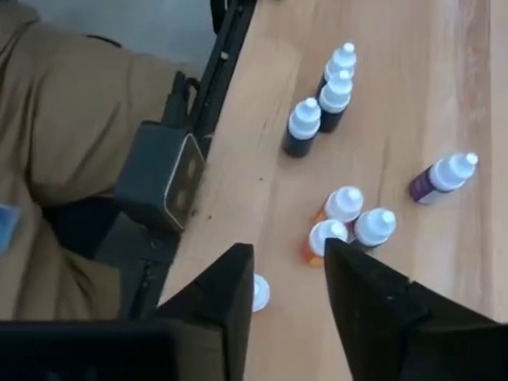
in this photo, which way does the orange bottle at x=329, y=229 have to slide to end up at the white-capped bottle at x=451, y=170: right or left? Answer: right
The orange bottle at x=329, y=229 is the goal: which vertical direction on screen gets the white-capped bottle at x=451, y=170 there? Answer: down
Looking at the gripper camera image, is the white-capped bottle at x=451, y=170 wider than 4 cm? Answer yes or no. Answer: No.
